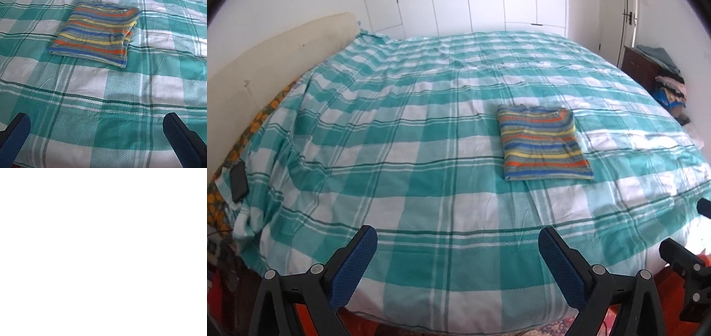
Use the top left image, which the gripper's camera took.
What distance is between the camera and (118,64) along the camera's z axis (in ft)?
1.149

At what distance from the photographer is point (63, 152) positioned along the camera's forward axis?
0.241m

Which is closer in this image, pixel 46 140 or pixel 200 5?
pixel 46 140

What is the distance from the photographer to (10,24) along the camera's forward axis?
0.441m

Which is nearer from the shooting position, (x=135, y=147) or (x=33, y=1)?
(x=135, y=147)

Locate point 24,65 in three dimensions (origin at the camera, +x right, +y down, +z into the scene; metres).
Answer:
(-0.191, -0.041, 0.345)

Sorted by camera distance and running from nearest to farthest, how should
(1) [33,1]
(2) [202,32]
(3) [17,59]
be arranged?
(3) [17,59] < (2) [202,32] < (1) [33,1]

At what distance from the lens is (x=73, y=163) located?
236 mm

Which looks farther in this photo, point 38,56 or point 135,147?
point 38,56

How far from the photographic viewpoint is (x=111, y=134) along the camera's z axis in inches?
10.38

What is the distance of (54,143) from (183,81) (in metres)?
0.304

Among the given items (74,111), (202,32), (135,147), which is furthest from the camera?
(202,32)

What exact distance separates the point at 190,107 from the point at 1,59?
0.476m

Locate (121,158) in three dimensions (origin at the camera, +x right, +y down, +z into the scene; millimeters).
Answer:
(30, 124, 237)

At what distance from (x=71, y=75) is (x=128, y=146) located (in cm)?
18.9

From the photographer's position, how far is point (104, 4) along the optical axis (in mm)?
494

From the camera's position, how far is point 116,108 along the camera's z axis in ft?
0.976

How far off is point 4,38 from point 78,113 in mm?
342

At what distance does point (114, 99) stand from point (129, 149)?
0.346ft

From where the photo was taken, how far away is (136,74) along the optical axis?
34.5cm

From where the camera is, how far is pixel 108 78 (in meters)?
0.336

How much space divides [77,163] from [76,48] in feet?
0.865

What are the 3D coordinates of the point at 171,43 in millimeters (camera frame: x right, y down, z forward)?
(193, -110, 405)
